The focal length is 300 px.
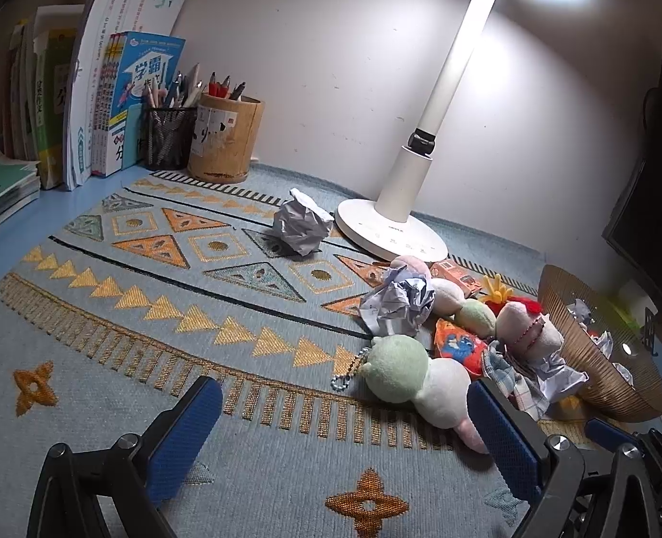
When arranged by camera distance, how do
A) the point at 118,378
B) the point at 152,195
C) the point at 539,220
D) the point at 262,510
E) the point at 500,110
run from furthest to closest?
the point at 539,220 > the point at 500,110 > the point at 152,195 > the point at 118,378 > the point at 262,510

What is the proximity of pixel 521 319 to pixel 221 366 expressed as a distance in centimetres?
21.9

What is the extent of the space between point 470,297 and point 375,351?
183 mm

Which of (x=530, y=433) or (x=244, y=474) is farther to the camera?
(x=244, y=474)

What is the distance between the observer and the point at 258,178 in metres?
0.432

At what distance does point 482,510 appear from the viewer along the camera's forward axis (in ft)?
0.377

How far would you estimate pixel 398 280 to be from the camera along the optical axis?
21.8 centimetres

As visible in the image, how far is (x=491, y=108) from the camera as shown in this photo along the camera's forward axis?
368 millimetres

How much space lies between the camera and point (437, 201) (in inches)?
18.19

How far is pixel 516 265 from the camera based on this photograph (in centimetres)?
47.1

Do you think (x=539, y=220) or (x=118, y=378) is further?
(x=539, y=220)

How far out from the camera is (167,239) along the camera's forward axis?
0.247m

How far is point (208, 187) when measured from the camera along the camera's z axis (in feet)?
1.196

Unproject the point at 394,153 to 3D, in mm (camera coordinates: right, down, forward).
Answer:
(96, -181, 429)

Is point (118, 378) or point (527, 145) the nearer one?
point (118, 378)

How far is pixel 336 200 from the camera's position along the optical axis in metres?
0.445

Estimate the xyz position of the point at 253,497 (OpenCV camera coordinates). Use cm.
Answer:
(-3.8, 10.5, 10.4)

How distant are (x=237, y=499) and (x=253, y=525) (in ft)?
0.049

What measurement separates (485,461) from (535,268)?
1.498 feet

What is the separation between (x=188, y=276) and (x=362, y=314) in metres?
0.143

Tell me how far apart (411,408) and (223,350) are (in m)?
0.128

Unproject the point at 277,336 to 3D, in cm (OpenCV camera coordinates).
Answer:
(-3.6, 4.5, 19.5)

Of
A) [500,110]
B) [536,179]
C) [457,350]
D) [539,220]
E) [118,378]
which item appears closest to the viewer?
[118,378]
